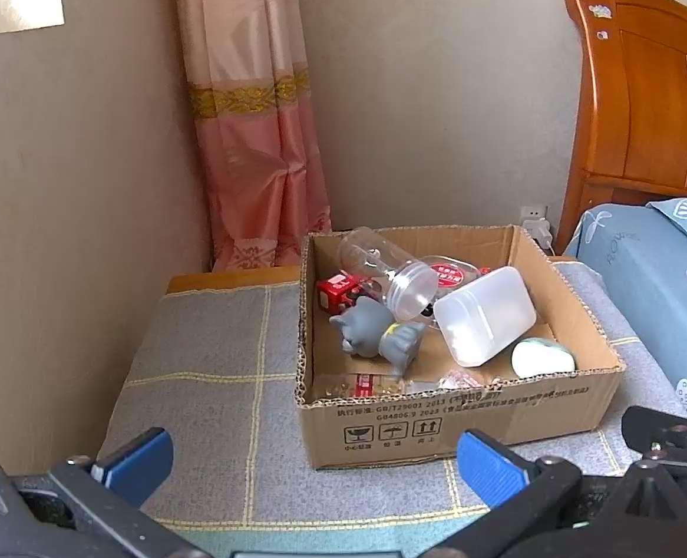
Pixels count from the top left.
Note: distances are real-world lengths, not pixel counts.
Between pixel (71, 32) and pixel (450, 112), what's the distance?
90.8 cm
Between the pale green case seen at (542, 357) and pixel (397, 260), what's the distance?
15.2 cm
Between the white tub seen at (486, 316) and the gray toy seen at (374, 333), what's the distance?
9.4 cm
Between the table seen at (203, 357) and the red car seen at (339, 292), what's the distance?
14.7 cm
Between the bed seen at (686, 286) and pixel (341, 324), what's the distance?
76.6 cm
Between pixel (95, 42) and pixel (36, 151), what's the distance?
18.9 cm
